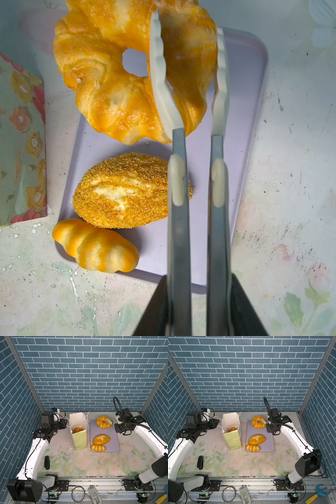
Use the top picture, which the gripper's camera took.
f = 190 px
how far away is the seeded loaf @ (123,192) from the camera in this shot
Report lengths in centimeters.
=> 24.7 cm.
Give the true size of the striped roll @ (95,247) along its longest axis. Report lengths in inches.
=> My estimate is 5.2 in.
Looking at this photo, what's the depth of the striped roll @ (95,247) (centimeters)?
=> Roughly 26.3 cm from the viewpoint.
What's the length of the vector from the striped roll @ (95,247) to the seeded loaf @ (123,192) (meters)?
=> About 0.087 m.
